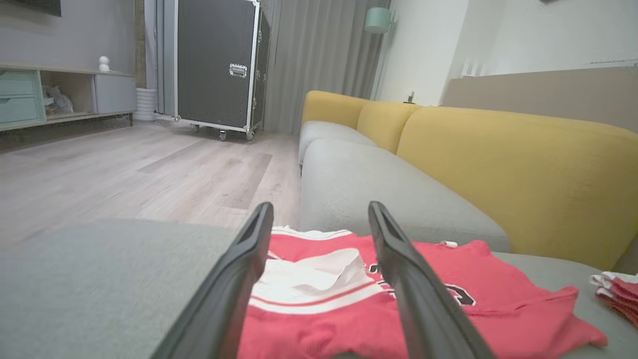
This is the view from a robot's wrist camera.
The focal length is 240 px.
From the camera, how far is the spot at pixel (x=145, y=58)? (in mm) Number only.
2589
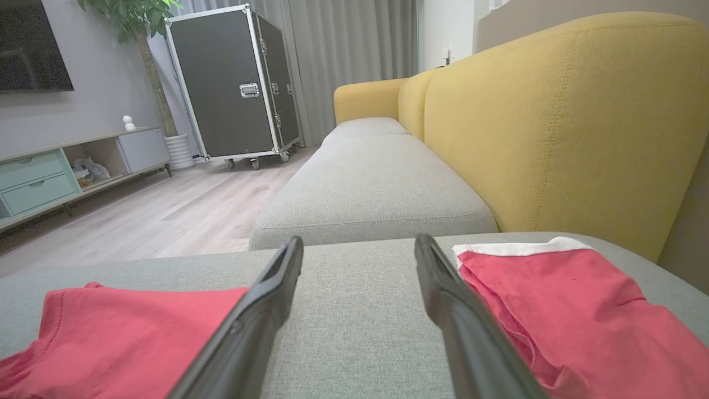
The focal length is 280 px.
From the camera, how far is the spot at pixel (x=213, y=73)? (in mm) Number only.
2404
